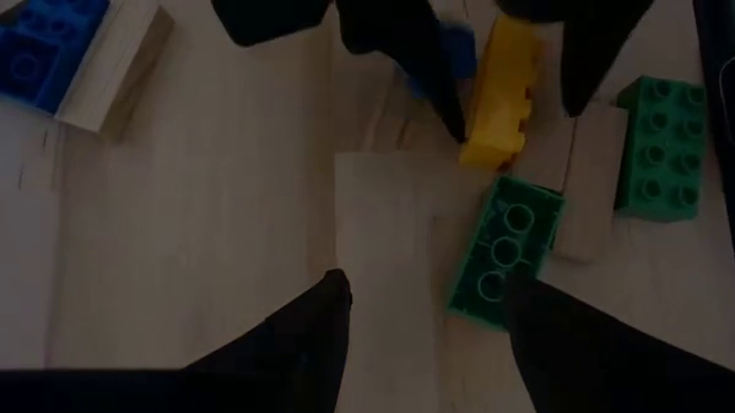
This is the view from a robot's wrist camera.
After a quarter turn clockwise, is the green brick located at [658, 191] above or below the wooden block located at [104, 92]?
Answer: Below
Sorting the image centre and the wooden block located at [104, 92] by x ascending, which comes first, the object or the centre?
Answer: The object
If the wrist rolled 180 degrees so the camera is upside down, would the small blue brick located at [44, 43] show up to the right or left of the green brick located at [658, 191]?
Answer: Right
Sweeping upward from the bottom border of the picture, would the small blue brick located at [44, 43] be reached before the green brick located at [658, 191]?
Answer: No
